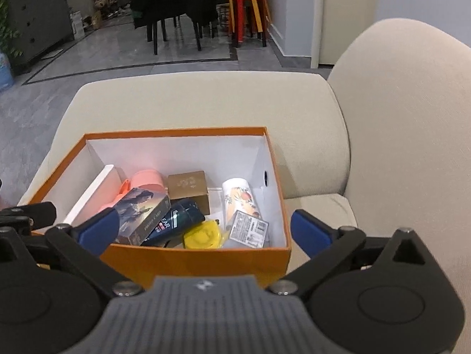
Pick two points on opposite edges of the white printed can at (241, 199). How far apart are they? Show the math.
Real size ≈ 4.4 cm
Opposite edges: (223, 203), (253, 197)
Apparent size = √((253 - 223)² + (203 - 197)²) = 31 px
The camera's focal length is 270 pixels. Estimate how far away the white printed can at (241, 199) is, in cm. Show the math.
Distance from the camera = focal length · real size / apparent size = 270 · 4.4 / 31 = 38.3 cm
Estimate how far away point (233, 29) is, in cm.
214.9
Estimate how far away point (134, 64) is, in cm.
200.2
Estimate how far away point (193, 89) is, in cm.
52.3
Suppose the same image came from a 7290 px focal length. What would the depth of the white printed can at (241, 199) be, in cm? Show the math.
Distance from the camera = focal length · real size / apparent size = 7290 · 4.4 / 31 = 1034.7 cm
